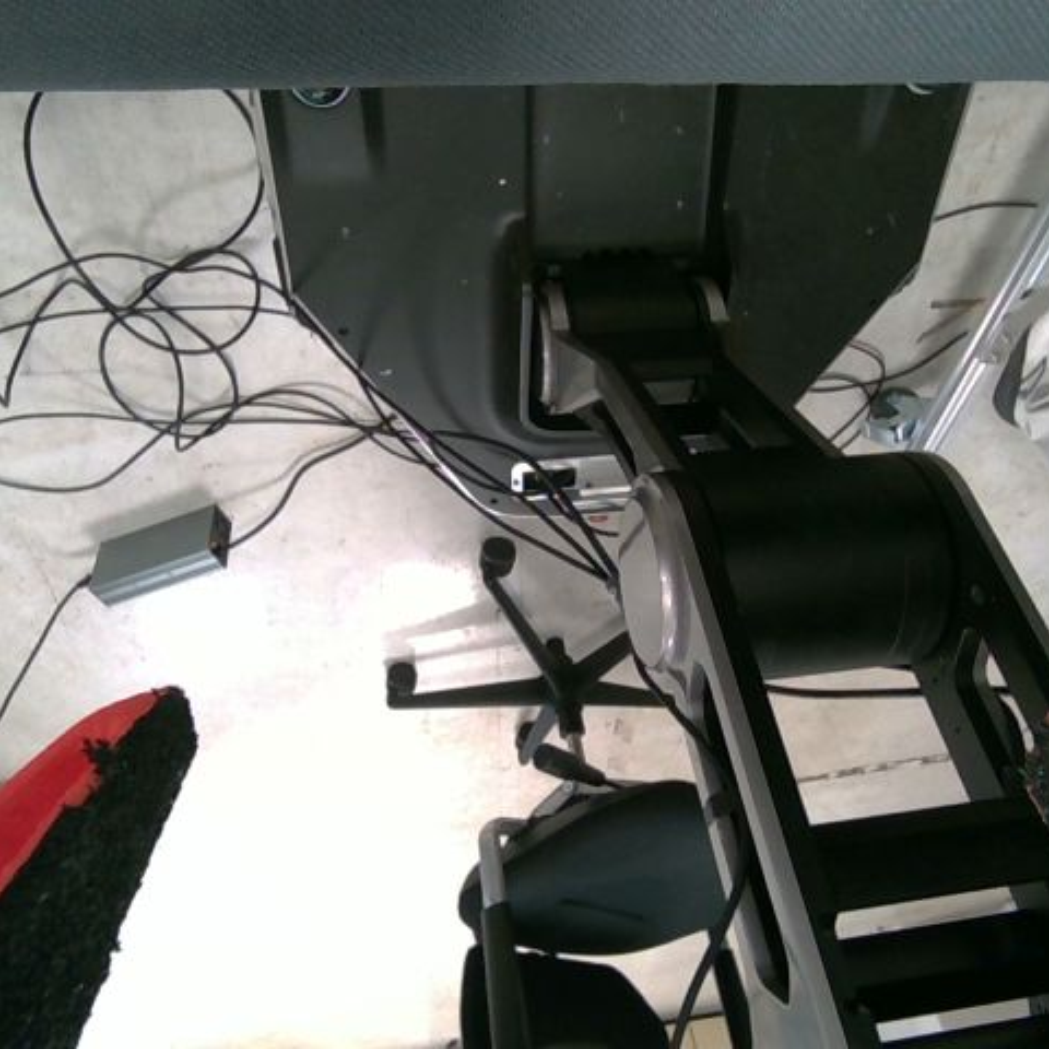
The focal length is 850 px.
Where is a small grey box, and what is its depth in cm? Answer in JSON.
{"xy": [182, 547], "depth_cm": 128.0}
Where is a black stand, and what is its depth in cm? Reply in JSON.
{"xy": [567, 687], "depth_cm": 158.6}
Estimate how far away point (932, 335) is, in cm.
130.3
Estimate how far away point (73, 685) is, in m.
1.56
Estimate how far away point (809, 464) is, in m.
0.47
